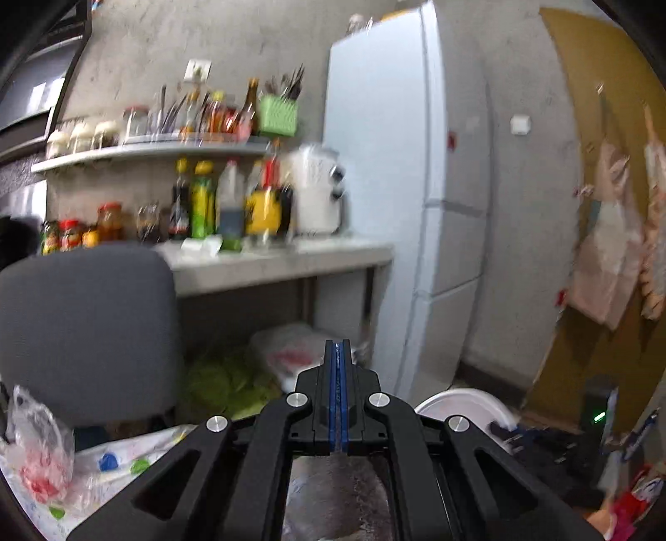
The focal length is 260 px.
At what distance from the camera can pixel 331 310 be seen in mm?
1037

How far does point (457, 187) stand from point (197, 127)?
2.640ft

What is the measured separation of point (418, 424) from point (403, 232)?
0.720m

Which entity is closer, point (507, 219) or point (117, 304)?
point (117, 304)

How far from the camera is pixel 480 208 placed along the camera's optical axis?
2.798 feet

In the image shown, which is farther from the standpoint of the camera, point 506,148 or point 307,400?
point 506,148

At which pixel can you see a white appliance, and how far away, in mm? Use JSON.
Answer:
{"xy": [316, 196], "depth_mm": 765}

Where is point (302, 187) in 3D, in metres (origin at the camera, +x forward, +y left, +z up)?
(0.745, 0.101, 0.298)

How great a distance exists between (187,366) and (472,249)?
105.4 centimetres

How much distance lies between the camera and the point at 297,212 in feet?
2.523

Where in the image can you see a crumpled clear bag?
[38, 450]

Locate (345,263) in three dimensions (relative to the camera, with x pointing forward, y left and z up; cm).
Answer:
(64.1, -2.4, 5.1)

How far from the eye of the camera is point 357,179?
2.716 ft

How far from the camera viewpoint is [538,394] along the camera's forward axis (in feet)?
2.797

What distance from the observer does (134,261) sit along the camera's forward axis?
0.942 feet

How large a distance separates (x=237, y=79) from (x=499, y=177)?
1148mm

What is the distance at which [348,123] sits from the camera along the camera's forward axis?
31.85 inches

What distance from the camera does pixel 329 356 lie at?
0.350ft

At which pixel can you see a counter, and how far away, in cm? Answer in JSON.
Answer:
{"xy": [283, 258], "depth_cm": 52.1}

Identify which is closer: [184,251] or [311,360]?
[184,251]
